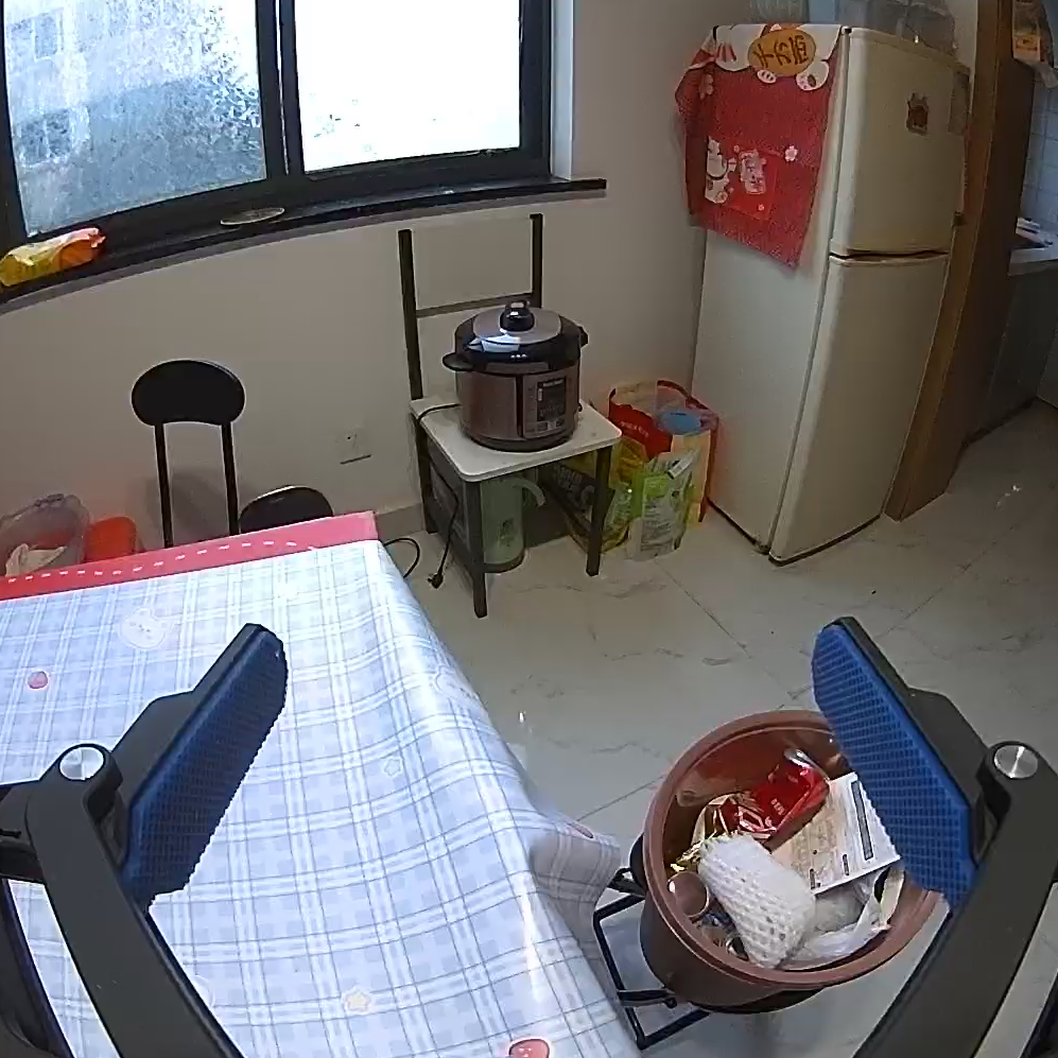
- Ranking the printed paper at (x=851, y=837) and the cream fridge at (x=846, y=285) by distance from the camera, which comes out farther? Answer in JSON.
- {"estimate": "cream fridge"}
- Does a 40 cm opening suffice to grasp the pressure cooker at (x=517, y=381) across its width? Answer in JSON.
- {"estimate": true}
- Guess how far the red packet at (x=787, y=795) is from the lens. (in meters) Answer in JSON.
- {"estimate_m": 0.479}
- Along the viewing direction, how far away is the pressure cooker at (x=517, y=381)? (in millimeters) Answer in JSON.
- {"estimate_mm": 1291}
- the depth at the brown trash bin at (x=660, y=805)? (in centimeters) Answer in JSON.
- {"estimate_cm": 44.5}
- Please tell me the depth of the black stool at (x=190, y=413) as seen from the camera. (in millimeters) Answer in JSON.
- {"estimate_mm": 1047}
